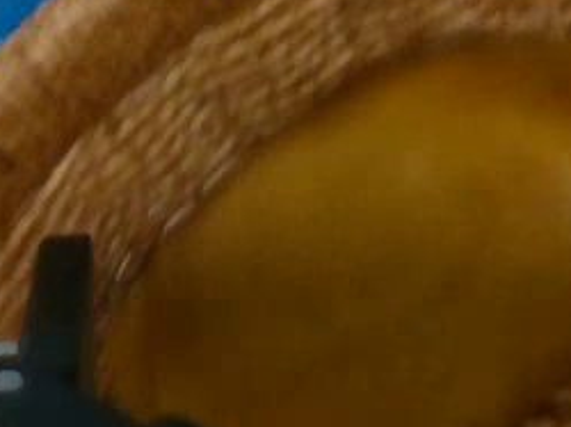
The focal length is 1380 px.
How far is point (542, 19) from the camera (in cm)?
21.5
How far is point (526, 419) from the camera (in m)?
0.205
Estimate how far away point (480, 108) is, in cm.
19.9
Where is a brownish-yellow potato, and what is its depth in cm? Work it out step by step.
Pixel: (419, 252)
Endpoints: (276, 135), (529, 408)
Apparent size = √((529 − 276)² + (408 − 135)²) = 372 px
True size ≈ 5.4 cm
Distance from the camera = focal length × true size ÷ apparent size = 1380 × 5.4 ÷ 372 = 20.0 cm
